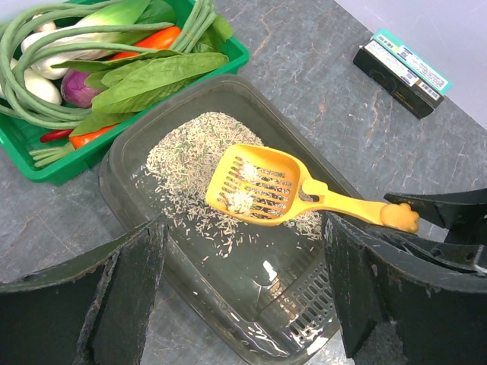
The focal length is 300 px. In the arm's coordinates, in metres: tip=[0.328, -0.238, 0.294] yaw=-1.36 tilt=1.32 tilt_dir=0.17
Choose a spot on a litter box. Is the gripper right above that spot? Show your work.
Litter box: at (275, 315)
Spot straight below the gripper: (213, 286)
Error right in the picture ≈ 0.067 m
Error up in the picture ≈ -0.038 m
Picture right, in the arm's axes = (cos(yaw), sin(yaw)) = (cos(-1.36), sin(-1.36)) = (0.209, -0.978)
Picture up, in the arm's axes = (-sin(yaw), cos(yaw)) = (0.978, 0.209)
Move = error right · picture right + error up · picture up = 0.067 · (0.209, -0.978) + (-0.038) · (0.978, 0.209) = (-0.023, -0.073) m
Target = tip + move = (0.328, -0.238) + (-0.023, -0.073) = (0.305, -0.311) m
Length of the move = √((-0.023)² + (-0.073)²) = 0.077 m
Lined up (within 0.02 m)? 0.077 ≥ 0.02, so no
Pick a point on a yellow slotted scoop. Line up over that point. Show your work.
Yellow slotted scoop: at (257, 180)
Spot straight below the gripper: (213, 286)
Error right in the picture ≈ 0.046 m
Error up in the picture ≈ 0.117 m
Picture right, in the arm's axes = (cos(yaw), sin(yaw)) = (cos(-1.36), sin(-1.36)) = (0.209, -0.978)
Picture up, in the arm's axes = (-sin(yaw), cos(yaw)) = (0.978, 0.209)
Move = error right · picture right + error up · picture up = 0.046 · (0.209, -0.978) + 0.117 · (0.978, 0.209) = (0.124, -0.021) m
Target = tip + move = (0.328, -0.238) + (0.124, -0.021) = (0.452, -0.259) m
Length of the move = √(0.124² + (-0.021)²) = 0.126 m
Already lined up (within 0.02 m)? 0.126 ≥ 0.02, so no
